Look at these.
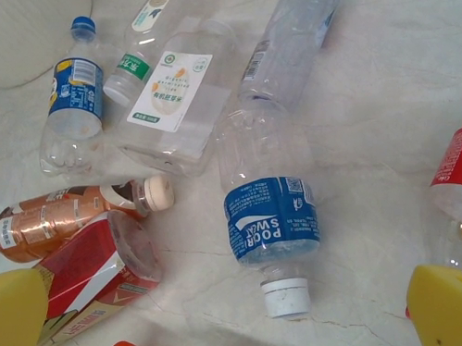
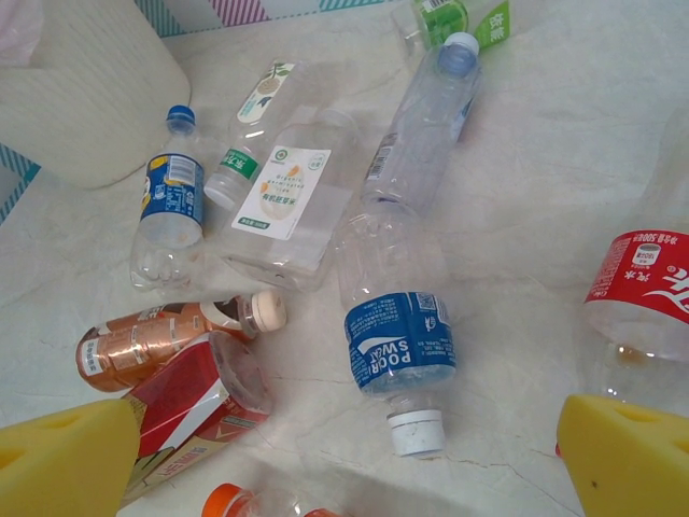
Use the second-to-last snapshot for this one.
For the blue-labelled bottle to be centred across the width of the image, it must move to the right.
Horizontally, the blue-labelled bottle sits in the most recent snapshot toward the left.
